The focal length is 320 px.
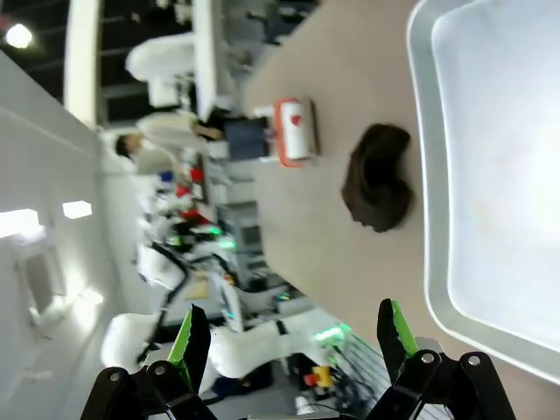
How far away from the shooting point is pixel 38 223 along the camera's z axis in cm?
254.2

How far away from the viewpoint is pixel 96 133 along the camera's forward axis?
4.833 m

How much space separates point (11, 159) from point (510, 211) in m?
3.235

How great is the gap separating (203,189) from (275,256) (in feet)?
4.804

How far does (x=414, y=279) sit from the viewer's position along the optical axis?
392mm

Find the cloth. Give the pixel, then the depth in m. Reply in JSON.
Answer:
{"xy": [379, 175], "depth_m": 0.396}

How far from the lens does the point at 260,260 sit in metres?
2.433

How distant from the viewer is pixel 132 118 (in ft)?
17.094

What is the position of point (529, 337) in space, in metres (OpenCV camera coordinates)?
(0.237, 0.115, 0.221)

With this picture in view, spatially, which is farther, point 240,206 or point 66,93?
point 66,93

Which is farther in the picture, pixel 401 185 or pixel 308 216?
pixel 308 216

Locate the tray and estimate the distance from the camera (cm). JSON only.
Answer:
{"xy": [490, 210], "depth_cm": 26.5}

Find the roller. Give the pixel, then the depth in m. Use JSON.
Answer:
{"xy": [292, 132], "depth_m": 0.578}

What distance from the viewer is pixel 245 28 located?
11.164 ft

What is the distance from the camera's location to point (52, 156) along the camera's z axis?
3.066 meters

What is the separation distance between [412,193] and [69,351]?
3581mm

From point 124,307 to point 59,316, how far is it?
8.686ft

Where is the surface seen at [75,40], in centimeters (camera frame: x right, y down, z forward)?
(-362.7, -310.9, 421.5)

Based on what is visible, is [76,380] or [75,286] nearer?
[76,380]

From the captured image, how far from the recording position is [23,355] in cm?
173.8
